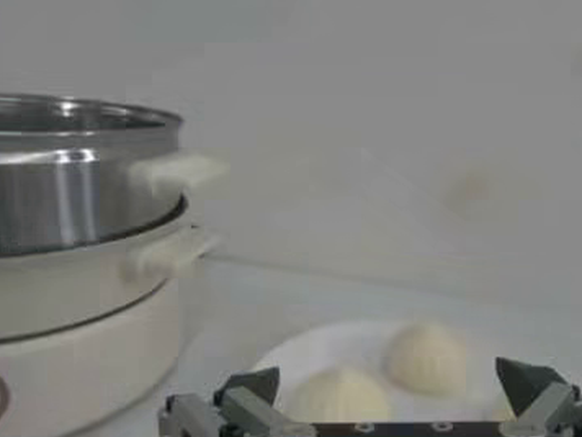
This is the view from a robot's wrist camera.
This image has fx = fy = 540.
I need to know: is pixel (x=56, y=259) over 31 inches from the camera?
No

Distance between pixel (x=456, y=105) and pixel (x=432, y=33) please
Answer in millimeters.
91 millimeters

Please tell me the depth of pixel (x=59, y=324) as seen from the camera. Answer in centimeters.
38.7 centimeters

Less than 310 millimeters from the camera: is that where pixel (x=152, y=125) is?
No

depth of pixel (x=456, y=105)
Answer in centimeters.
65.9 centimeters

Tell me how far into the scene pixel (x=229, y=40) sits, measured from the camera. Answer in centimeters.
72.3 centimeters

